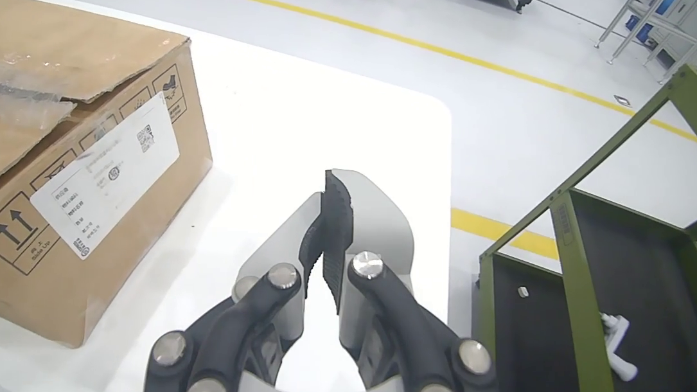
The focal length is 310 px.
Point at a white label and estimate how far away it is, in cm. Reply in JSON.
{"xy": [85, 200], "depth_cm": 21.5}
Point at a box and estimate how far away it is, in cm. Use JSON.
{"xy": [70, 143], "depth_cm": 19.1}
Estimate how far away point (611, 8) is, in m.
3.666
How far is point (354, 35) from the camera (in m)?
2.017
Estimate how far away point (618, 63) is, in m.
2.559
